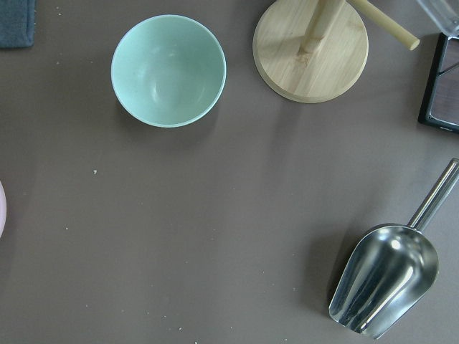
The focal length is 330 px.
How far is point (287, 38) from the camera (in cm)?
43.2
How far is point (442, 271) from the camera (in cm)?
41.7
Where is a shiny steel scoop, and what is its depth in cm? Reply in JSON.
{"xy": [383, 283], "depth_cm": 39.9}
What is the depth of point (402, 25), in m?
0.44
